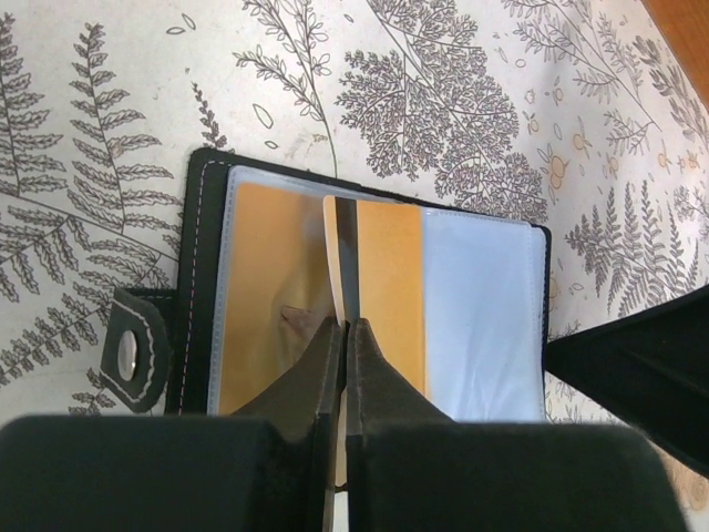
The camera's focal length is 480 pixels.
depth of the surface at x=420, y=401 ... 86mm.
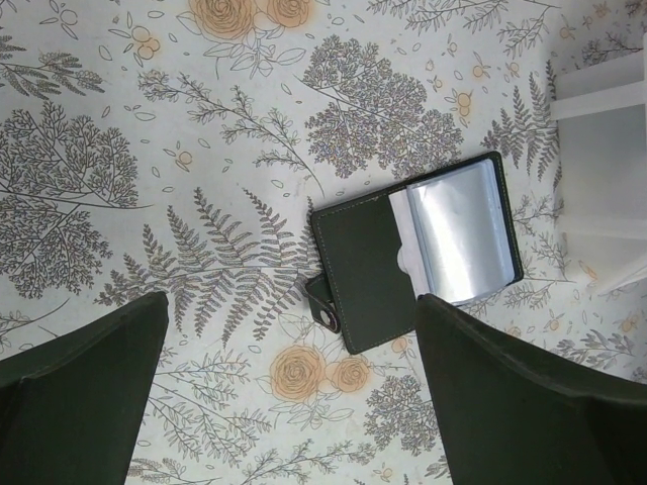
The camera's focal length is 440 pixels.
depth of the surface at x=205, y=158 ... 259mm.
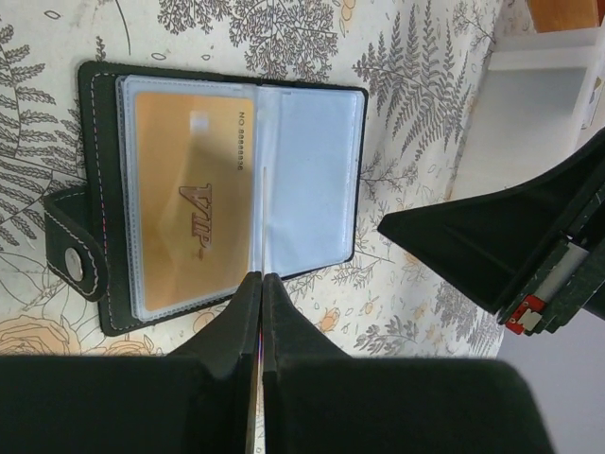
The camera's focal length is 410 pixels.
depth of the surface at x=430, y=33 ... 282mm.
